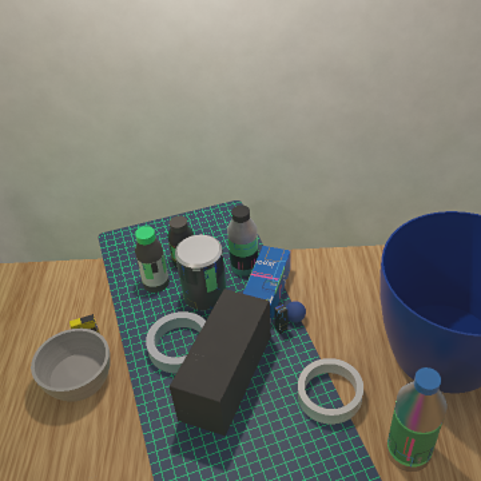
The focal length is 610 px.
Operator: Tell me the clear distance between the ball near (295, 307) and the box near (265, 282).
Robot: roughly 2 centimetres
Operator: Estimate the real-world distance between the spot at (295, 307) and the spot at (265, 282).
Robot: roughly 7 centimetres
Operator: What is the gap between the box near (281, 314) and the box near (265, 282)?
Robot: roughly 1 centimetre
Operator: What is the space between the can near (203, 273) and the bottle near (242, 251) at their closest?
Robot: roughly 3 centimetres
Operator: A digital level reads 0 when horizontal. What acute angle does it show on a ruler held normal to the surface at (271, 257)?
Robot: roughly 90°
